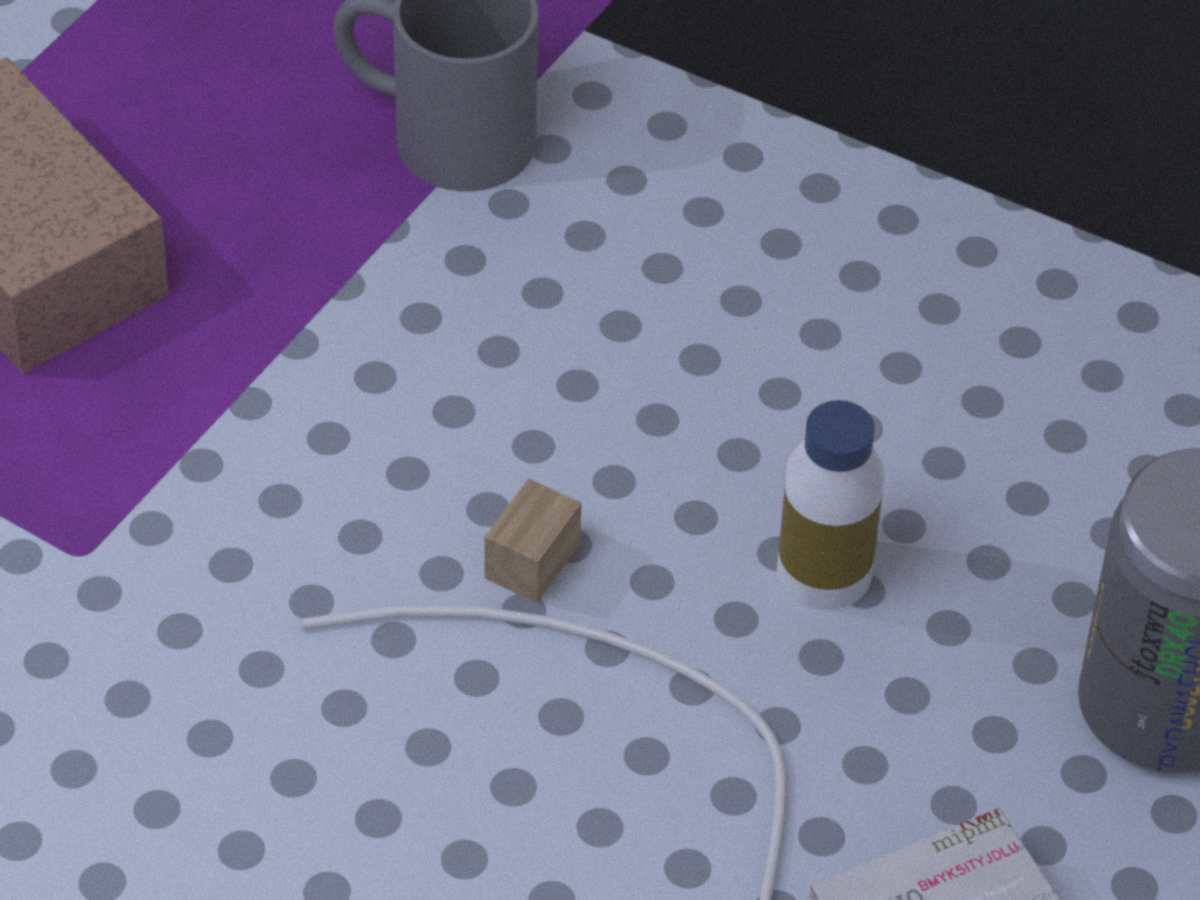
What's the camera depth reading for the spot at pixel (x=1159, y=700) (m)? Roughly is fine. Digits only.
1.6
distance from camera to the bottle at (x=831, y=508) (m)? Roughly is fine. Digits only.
1.7
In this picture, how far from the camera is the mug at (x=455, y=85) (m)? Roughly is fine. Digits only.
1.8
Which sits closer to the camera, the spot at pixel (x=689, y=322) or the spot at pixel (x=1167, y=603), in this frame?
spot at pixel (x=1167, y=603)
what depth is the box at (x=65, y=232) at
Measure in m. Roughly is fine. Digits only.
1.8
